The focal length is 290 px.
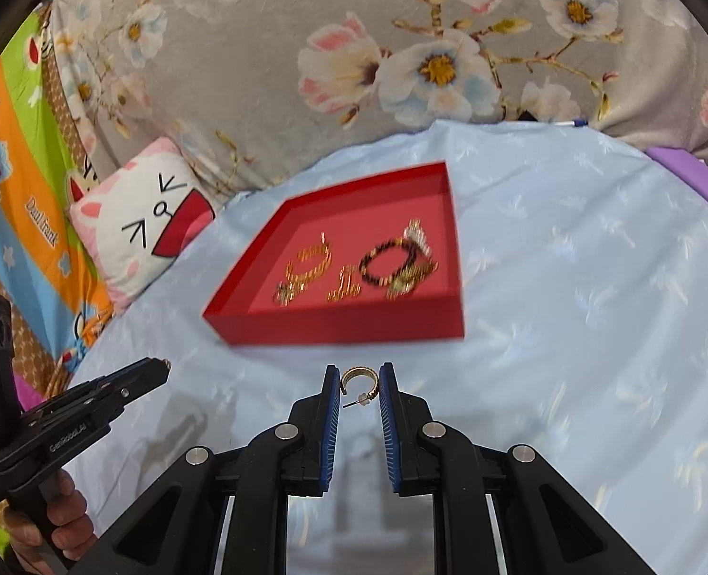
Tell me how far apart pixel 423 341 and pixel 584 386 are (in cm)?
12.5

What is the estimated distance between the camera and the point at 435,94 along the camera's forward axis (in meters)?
0.449

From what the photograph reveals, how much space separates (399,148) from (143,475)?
61.2 centimetres

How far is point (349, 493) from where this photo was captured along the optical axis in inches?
5.84

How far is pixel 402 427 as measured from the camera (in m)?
0.079

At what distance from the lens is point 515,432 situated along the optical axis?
0.140 m

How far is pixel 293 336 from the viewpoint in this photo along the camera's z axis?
24.9cm

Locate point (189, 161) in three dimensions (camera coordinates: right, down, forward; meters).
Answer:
(-0.452, -0.352, 0.667)

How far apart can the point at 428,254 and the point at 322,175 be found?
0.358 metres

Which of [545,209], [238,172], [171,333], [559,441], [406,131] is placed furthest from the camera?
[238,172]

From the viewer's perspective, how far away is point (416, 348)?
21.4 cm

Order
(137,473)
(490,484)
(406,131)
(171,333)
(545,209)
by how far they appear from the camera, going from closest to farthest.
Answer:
(490,484) → (137,473) → (545,209) → (171,333) → (406,131)

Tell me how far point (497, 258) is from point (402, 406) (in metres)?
0.213

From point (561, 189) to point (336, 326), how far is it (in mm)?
328

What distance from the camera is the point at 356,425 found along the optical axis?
0.185 meters

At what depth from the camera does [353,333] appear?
0.742ft

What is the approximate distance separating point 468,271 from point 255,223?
0.398 metres

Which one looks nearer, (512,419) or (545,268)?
(512,419)

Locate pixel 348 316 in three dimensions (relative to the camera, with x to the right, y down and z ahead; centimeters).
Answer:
(-0.4, 2.1, 21.2)

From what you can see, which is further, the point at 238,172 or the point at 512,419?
the point at 238,172

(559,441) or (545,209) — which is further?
(545,209)

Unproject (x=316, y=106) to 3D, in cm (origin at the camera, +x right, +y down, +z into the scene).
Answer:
(-7.6, -36.4, 50.8)

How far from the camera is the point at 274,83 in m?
0.465
